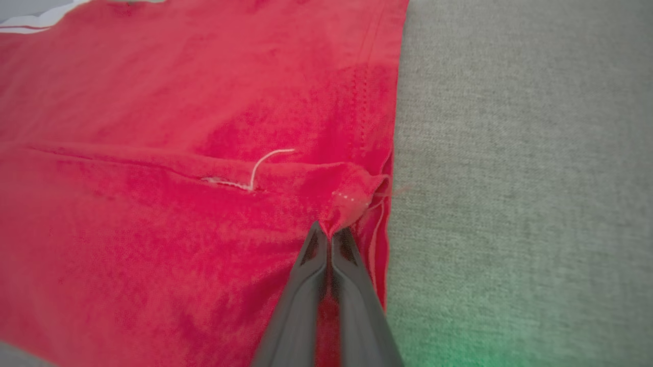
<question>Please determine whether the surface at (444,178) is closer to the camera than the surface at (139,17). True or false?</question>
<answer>True.</answer>
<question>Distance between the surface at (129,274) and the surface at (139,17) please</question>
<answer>19.7 cm.</answer>
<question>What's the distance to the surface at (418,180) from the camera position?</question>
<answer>10.7 cm.</answer>
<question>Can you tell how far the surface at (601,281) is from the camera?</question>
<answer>8.4 cm.</answer>
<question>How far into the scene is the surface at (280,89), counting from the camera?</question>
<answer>13.1 cm.</answer>
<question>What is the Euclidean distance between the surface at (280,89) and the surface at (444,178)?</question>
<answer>9.0 cm.</answer>
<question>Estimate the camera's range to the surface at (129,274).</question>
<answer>10.0 cm.</answer>
